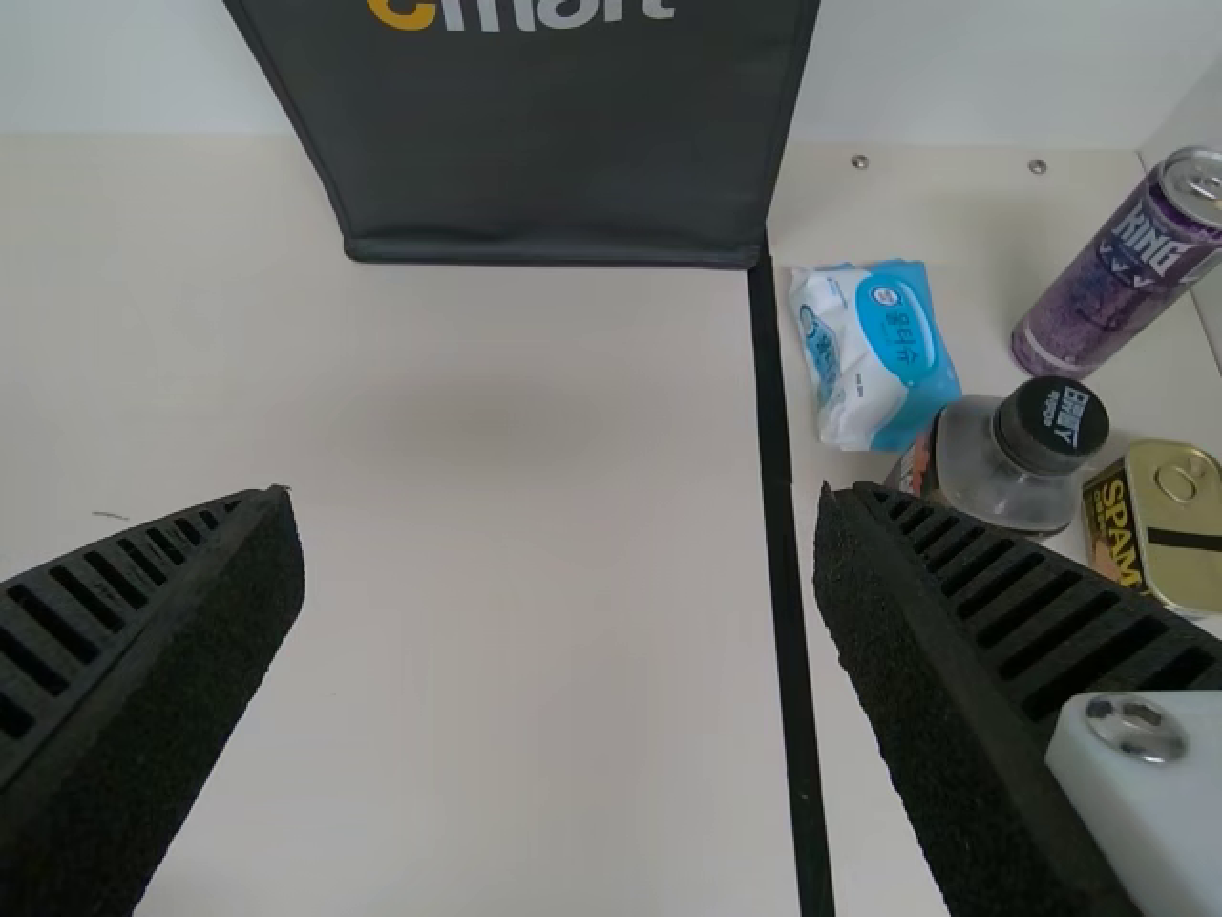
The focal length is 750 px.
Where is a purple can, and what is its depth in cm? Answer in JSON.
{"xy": [1116, 277], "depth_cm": 41.6}
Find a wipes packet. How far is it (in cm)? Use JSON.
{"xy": [877, 352], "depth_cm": 45.2}
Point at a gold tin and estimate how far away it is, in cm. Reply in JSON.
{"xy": [1156, 516], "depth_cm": 41.8}
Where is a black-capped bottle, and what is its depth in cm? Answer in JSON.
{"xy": [1005, 469], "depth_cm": 33.5}
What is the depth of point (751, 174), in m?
0.472
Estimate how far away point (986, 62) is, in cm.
53.6
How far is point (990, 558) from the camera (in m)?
0.090
